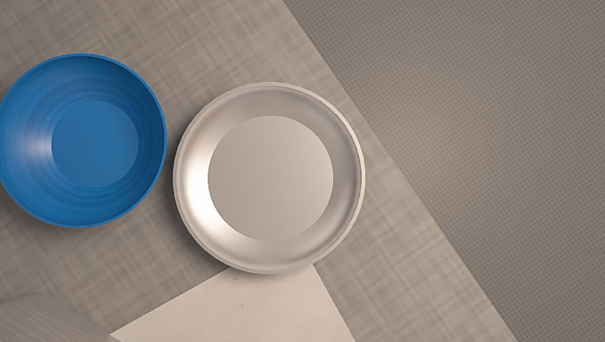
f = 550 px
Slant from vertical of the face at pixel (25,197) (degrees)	32°
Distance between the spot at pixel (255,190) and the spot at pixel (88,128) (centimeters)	14 centimeters
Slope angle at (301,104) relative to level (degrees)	32°
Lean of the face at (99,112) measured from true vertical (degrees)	90°
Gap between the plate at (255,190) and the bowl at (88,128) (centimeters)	1 centimeter
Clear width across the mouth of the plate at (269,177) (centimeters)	14 centimeters
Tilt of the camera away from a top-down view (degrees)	2°
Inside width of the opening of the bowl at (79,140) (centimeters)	13 centimeters
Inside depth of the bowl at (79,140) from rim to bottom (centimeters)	3 centimeters
